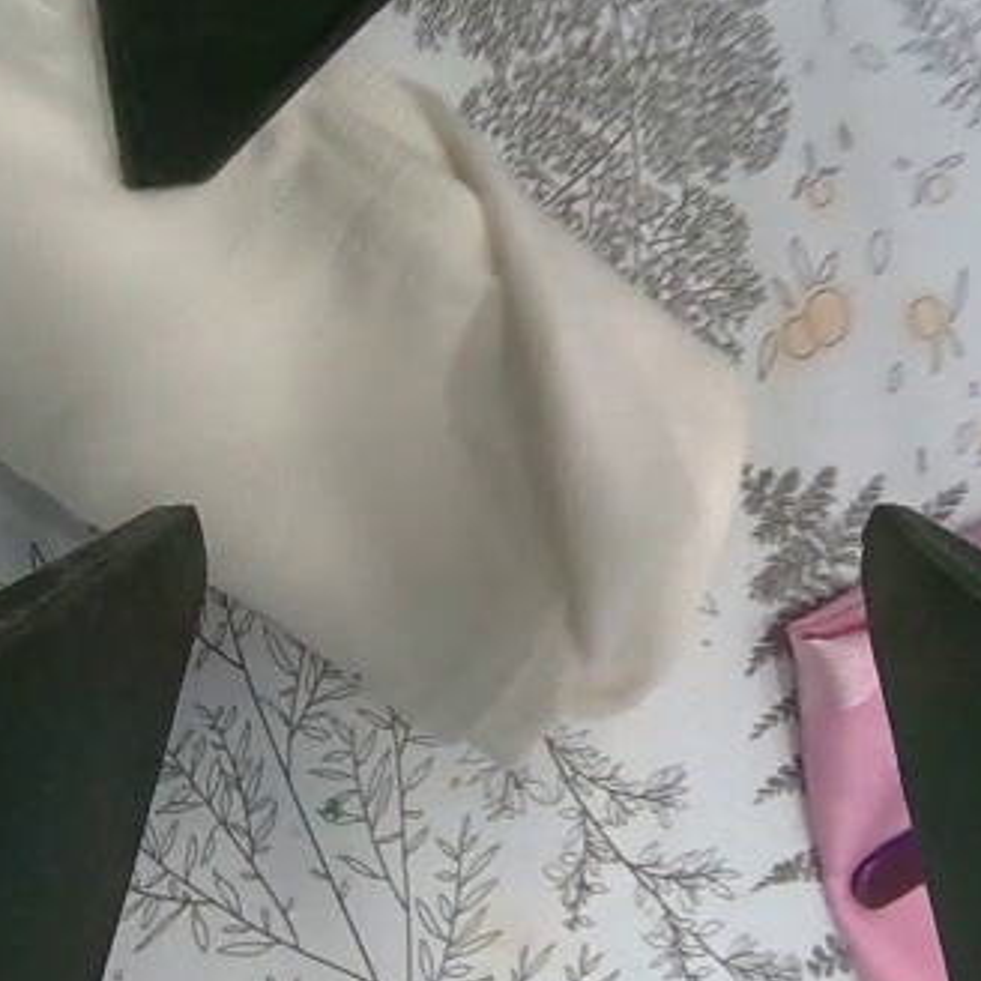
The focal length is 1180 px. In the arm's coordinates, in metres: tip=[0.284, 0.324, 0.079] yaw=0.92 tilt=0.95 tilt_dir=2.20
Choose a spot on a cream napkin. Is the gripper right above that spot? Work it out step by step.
Cream napkin: pixel (450, 447)
Spot straight below the gripper: (438, 511)
Offset right in the image ≈ 0.002 m
Offset up in the image ≈ 0.010 m
Image right, in the arm's axes = (cos(yaw), sin(yaw)) = (cos(0.92), sin(0.92)) = (0.606, 0.796)
Image up, in the arm's axes = (-sin(yaw), cos(yaw)) = (-0.796, 0.606)
Move = offset right · image right + offset up · image up = 0.002 · (0.606, 0.796) + 0.010 · (-0.796, 0.606) = (-0.007, 0.008) m
New position = tip + move = (0.284, 0.324) + (-0.007, 0.008) = (0.277, 0.332) m
Length of the move = √((-0.007)² + 0.008²) = 0.011 m
Lined up (within 0.02 m)? 0.011 < 0.02, so yes
